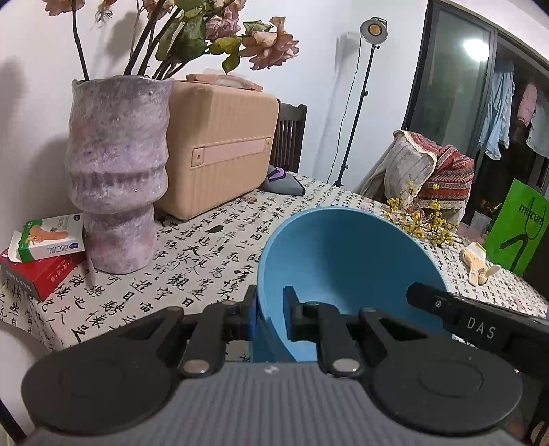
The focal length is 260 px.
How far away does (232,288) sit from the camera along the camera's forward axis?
13.10 inches

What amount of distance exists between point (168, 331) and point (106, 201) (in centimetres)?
22.3

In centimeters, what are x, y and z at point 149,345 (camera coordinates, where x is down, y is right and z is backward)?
(3.5, -3.7, -6.5)

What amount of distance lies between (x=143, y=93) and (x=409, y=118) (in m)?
2.119

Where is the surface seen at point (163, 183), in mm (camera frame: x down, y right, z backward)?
(-56, -136, -297)

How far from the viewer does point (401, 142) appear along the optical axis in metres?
1.149

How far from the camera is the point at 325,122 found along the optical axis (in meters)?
1.858

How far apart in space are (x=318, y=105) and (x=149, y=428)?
1.764 meters

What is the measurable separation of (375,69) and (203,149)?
1.796 meters

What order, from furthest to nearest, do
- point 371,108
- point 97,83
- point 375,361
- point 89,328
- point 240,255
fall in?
1. point 371,108
2. point 240,255
3. point 89,328
4. point 97,83
5. point 375,361

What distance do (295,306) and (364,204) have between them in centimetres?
70.5

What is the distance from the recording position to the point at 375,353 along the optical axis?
7.2 cm

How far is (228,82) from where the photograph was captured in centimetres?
41.1

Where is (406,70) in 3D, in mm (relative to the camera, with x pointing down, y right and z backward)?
(-1241, 1056, -1539)

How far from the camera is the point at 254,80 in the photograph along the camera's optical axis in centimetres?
75.9

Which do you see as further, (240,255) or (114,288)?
(240,255)

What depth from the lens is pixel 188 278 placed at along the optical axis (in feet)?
1.083

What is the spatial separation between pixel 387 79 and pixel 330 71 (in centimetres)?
47.0

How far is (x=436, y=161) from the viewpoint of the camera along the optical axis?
1.006m

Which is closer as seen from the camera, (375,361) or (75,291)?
(375,361)

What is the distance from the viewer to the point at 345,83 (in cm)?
165.8

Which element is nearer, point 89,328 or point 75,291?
point 89,328

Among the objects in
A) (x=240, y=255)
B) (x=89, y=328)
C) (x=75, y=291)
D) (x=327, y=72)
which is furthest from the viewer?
(x=327, y=72)
